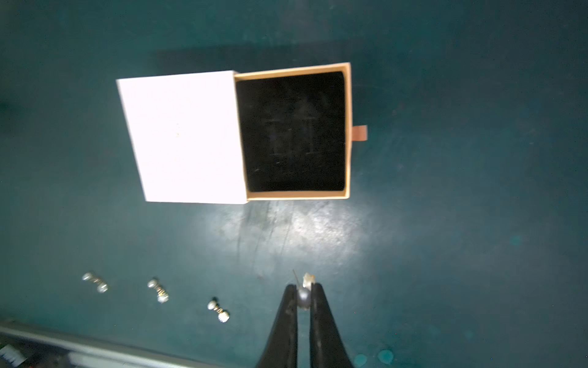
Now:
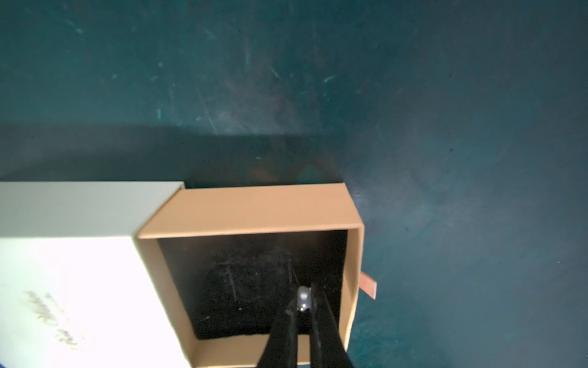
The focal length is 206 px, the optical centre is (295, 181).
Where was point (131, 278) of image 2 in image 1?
[226, 105]
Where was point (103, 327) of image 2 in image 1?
[203, 146]
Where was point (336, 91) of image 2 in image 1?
[337, 13]
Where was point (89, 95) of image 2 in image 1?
[214, 29]
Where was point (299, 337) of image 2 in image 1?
on the gripper
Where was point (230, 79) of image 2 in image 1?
[282, 13]
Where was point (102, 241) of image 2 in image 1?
[218, 75]
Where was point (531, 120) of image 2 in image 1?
[463, 18]
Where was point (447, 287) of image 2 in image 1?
[437, 169]
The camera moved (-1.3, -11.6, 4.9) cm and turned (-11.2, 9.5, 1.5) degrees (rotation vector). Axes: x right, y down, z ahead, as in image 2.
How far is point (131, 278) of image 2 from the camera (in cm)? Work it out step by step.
In image 1: (226, 105)
Lens distortion: small
Without the rotation = (226, 105) rotated by (11.2, -9.5, -1.5) degrees = (172, 49)
Shift in y = 49 - 278 = -229 px
Pixels from centre = 49 - 181 = -132 px
Depth = (focal length * move down - pixels from centre * move ahead) / shift = (206 * (-11.6) - (-132) * 4.9) / (-229) = (-2389.6 - (-646.8)) / (-229) = -1742.8 / (-229) = 7.6 cm
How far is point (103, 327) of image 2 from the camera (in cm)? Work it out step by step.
In image 1: (203, 146)
Lens distortion: small, but non-square pixels can throw off triangulation
Depth by eye ≈ 9.3 cm
